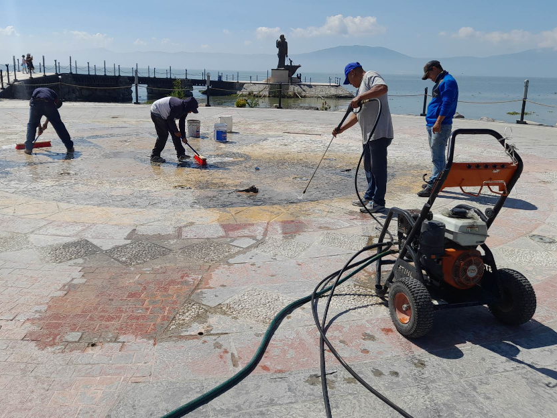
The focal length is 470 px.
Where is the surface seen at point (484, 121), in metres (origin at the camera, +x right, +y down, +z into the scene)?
(7.17, -3.04, 16.82)

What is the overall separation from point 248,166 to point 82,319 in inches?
227

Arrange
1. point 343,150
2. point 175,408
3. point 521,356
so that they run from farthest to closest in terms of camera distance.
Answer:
point 343,150 > point 521,356 > point 175,408

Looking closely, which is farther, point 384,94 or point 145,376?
point 384,94

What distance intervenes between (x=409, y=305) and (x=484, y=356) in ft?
1.77

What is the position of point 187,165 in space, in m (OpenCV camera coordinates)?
(-1.70, -0.81, 8.72)

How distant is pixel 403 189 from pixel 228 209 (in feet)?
9.46

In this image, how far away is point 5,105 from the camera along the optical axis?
19.0 metres

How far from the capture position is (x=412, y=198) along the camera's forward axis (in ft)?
22.5

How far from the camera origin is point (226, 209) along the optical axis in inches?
239

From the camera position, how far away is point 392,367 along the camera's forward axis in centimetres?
289

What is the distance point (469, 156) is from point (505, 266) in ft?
19.7

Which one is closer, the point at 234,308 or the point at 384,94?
the point at 234,308

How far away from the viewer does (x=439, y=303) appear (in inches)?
141

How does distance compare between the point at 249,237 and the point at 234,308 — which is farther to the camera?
the point at 249,237

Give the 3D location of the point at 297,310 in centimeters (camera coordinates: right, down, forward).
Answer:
(14, 76, 354)

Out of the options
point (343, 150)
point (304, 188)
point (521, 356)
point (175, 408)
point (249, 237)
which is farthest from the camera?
point (343, 150)

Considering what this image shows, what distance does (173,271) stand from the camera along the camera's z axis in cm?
415

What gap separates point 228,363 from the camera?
9.37 ft

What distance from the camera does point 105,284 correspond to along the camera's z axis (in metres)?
3.84

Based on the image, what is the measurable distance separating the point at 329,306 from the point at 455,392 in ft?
3.80

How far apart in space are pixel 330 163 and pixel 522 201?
11.8ft

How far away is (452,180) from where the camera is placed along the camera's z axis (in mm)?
3205
